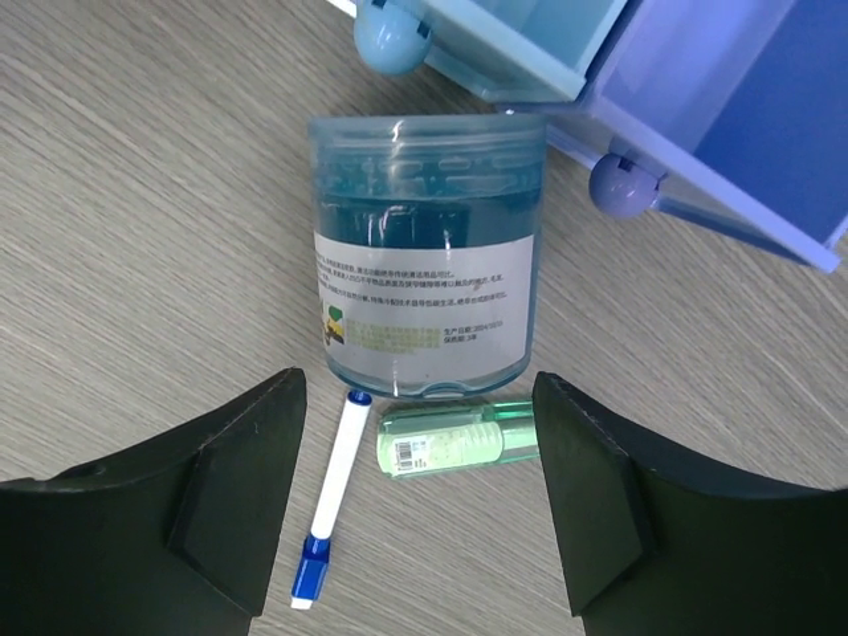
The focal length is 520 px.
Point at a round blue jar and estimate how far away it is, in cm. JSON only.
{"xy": [427, 253], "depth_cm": 11.8}
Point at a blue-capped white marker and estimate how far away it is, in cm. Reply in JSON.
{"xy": [333, 497], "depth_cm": 21.3}
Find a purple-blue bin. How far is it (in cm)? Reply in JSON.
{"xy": [742, 119], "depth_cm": 16.0}
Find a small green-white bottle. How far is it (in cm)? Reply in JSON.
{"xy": [457, 439], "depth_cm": 20.2}
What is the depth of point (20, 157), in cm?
16.3
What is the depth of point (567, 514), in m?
0.114
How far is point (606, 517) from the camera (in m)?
0.090
